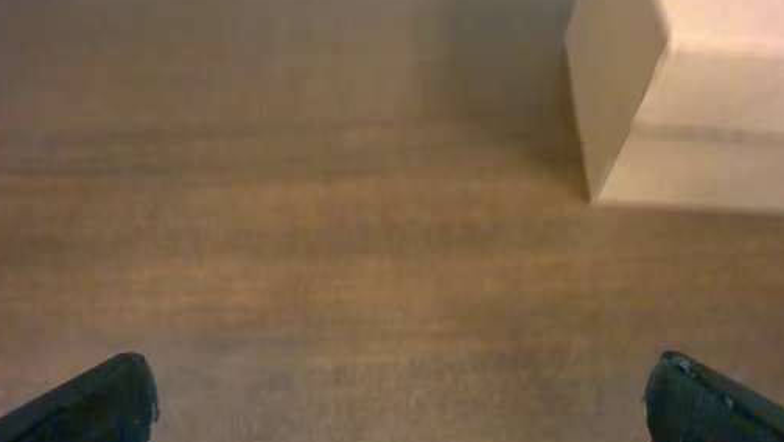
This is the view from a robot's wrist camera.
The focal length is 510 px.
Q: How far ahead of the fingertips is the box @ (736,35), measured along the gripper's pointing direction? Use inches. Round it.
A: About 4 in along the axis.
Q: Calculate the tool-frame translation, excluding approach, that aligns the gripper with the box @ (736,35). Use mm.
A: You'd move 116 mm right and 47 mm up.
